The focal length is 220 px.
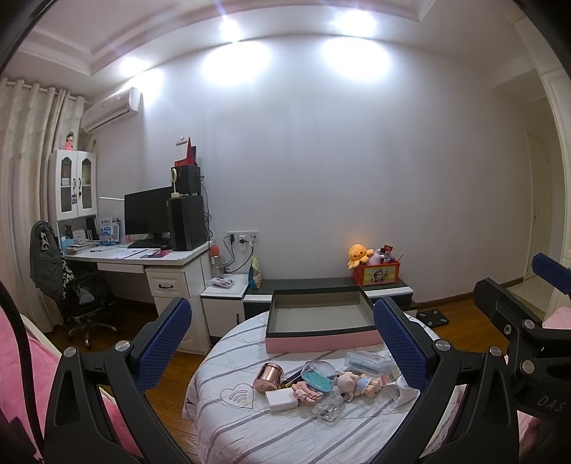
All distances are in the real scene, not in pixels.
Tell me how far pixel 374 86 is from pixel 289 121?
81.1cm

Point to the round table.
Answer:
[285,439]

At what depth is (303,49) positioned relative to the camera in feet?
4.480

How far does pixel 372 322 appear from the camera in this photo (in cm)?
50.4

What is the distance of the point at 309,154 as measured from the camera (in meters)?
1.514

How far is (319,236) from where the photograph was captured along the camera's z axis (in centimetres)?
160.6

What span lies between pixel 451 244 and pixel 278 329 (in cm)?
184.3

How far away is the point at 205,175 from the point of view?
62.60 inches

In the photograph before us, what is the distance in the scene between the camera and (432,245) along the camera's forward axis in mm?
1548

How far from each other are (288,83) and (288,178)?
79.8cm

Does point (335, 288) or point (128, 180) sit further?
point (128, 180)

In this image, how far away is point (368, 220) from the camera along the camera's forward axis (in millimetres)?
1561

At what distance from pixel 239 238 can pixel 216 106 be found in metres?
1.093

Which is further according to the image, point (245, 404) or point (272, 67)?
point (272, 67)

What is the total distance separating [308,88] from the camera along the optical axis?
142.9 centimetres

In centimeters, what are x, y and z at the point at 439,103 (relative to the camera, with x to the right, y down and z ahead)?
(145.2, -120.0, 133.7)

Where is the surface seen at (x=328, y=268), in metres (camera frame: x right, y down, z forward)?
(0.366, 0.255, 1.643)

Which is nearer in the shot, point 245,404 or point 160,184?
point 245,404
